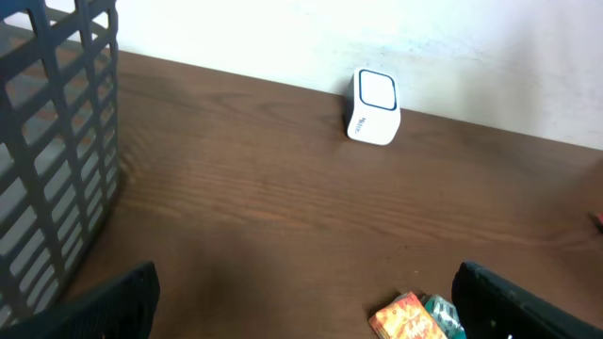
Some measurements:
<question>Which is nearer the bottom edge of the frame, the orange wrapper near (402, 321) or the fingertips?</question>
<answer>The orange wrapper near (402, 321) is closer to the bottom edge than the fingertips.</answer>
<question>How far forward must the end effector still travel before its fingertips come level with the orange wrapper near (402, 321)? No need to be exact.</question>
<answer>137mm along the approach axis.</answer>
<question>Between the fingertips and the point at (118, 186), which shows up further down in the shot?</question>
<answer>In the shot, the fingertips appear further down.</answer>
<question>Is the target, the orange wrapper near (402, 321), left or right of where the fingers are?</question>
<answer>I'm going with right.</answer>
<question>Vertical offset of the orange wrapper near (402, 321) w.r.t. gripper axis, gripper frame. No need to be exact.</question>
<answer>The orange wrapper near (402, 321) is 199mm down.</answer>
